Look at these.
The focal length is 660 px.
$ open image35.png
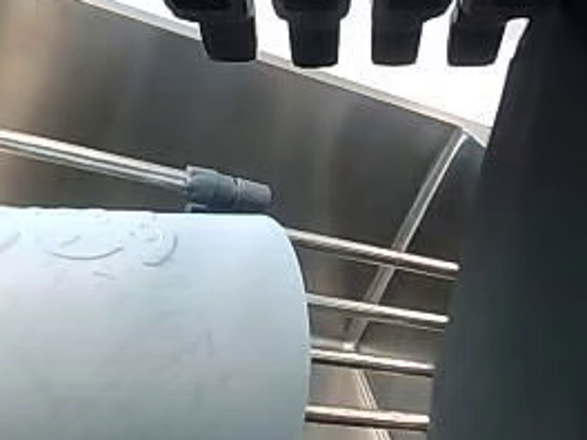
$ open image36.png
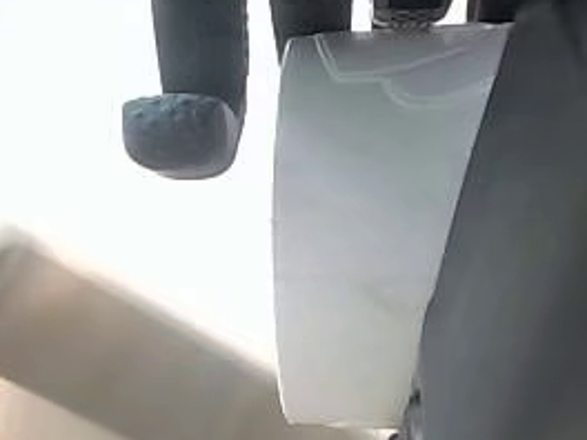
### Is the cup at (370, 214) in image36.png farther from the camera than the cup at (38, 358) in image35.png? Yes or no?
No.

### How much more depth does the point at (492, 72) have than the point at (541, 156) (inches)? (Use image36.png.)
Around 1.4 inches.

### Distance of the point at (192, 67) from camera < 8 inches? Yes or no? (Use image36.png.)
Yes.

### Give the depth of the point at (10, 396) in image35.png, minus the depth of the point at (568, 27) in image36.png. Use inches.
3.6 inches.

